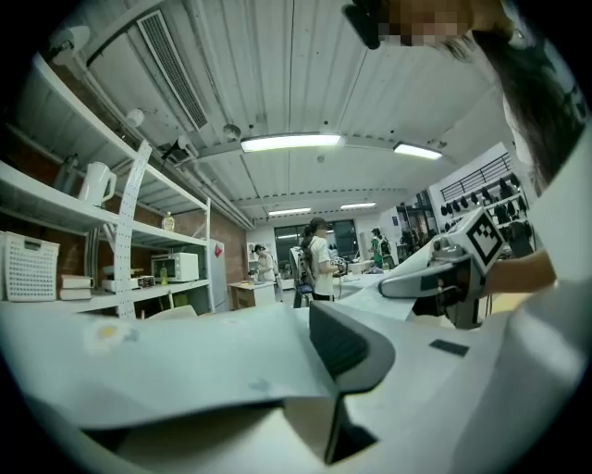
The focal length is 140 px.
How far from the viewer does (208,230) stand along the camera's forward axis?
1456 mm

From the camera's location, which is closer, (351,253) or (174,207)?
(174,207)

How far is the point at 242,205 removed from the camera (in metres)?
3.566

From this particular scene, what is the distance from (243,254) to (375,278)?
4071 mm

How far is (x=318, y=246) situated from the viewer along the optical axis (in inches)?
50.24

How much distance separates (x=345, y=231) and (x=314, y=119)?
3.985 m

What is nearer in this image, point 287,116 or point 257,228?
point 287,116

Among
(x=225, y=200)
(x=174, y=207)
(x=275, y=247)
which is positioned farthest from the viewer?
(x=275, y=247)

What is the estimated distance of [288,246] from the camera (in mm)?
4768

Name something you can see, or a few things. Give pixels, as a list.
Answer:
- cloth [185, 360]

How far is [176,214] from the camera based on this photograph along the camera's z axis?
1461 millimetres

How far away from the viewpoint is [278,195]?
3.689 m

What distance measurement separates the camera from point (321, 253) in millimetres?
1264

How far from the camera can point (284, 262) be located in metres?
4.656

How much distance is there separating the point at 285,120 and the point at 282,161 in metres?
0.864

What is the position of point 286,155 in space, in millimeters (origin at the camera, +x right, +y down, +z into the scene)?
(-170, -1378, 2231)

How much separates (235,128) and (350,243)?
4.720 meters

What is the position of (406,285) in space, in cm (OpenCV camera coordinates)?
(13.6, 6.2, 14.0)
